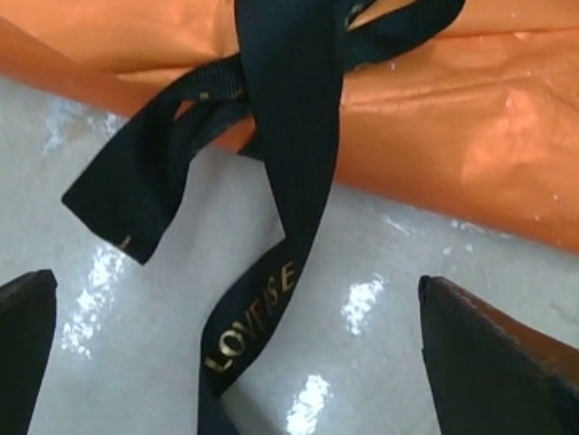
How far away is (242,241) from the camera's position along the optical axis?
0.220 m

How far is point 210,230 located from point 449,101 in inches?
3.63

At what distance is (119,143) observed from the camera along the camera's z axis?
0.471ft

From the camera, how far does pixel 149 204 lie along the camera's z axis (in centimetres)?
15.0

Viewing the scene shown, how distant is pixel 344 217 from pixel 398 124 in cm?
5.3

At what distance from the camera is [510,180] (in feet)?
0.600

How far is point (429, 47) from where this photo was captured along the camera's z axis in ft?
0.571

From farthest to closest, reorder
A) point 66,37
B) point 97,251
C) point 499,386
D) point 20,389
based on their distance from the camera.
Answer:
point 97,251, point 66,37, point 20,389, point 499,386

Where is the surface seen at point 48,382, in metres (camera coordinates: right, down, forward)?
(-0.087, 0.060, 0.227)

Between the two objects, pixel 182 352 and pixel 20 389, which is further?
pixel 182 352

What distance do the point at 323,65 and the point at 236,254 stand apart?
0.085 m

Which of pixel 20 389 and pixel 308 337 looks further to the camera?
pixel 308 337

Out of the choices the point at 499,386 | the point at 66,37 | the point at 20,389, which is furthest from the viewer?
the point at 66,37

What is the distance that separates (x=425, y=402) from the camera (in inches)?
9.20

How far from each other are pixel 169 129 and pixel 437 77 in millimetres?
76

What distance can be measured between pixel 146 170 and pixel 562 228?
125 millimetres

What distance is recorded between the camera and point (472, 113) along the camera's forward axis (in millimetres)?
176

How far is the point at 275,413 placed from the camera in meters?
0.232

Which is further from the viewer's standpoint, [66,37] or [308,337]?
[308,337]

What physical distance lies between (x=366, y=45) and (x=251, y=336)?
0.361 ft

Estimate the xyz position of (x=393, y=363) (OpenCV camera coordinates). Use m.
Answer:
(0.038, 0.053, 0.230)

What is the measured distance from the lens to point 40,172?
213 millimetres

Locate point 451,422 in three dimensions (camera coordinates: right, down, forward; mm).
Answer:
(32, 40, 126)
